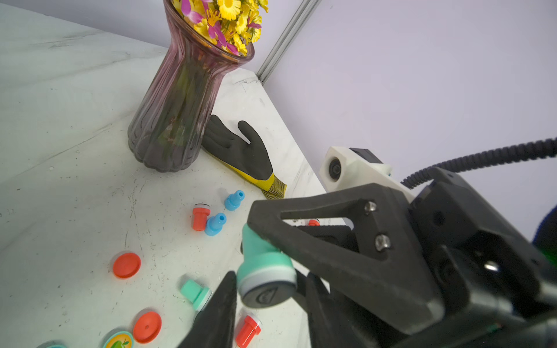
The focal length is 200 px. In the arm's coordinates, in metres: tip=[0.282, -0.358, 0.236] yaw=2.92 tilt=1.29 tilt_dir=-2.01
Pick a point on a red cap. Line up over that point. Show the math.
Red cap: at (126, 266)
Spot straight below the gripper: (274, 282)
Error right in the image: about -0.057 m
Error up in the image: about 0.053 m
Image right, in the arm's axes = (cos(yaw), sin(yaw)) = (cos(2.92), sin(2.92)) = (-0.976, 0.220)
Image up, in the arm's axes = (-sin(yaw), cos(yaw)) = (-0.220, -0.976)
Move = error right * image right + error up * image up = -0.057 * (-0.976, 0.220) + 0.053 * (-0.220, -0.976) = (0.044, -0.064) m
Goal = tip + move = (0.282, -0.358) + (0.044, -0.064) = (0.326, -0.422) m
Distance to move = sqrt(0.044^2 + (-0.064)^2) = 0.078 m
Lined up before the move (within 0.02 m)? 0.078 >= 0.02, so no
